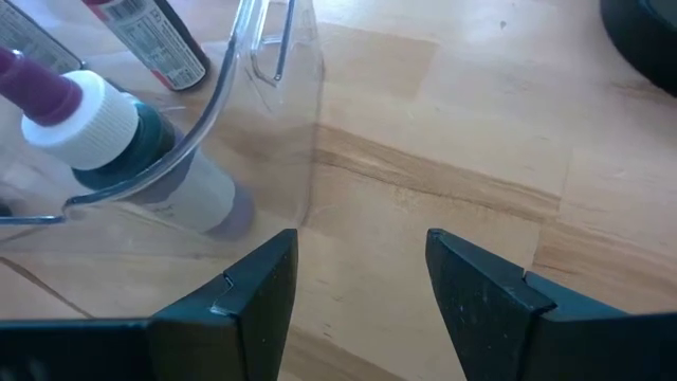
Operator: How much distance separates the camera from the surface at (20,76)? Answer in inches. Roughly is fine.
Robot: 3
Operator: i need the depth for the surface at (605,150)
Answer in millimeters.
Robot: 163
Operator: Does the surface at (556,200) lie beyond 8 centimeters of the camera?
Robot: Yes.
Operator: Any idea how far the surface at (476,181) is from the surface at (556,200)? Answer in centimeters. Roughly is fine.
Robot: 4
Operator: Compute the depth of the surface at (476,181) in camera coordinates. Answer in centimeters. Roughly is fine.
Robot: 17
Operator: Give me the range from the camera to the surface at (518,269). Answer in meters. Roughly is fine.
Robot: 0.08
